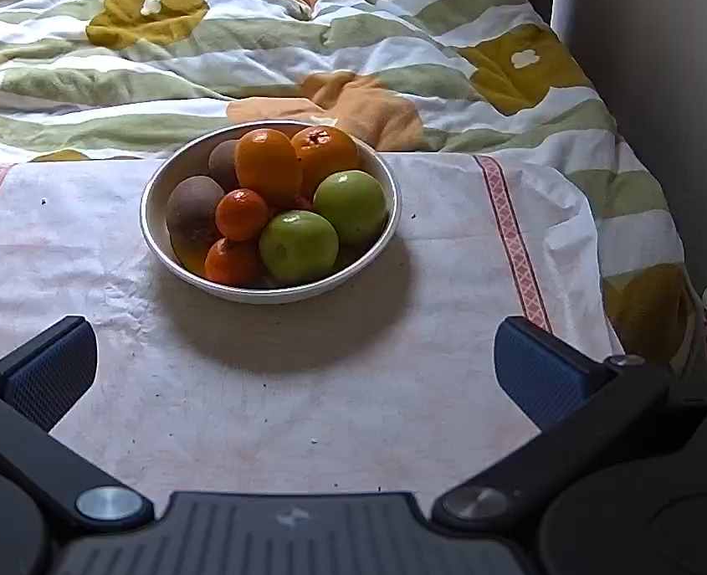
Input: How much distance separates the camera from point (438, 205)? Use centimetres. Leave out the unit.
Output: 50.8
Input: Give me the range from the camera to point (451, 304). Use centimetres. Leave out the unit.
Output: 44.1
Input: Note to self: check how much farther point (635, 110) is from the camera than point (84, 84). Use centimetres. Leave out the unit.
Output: 21.9
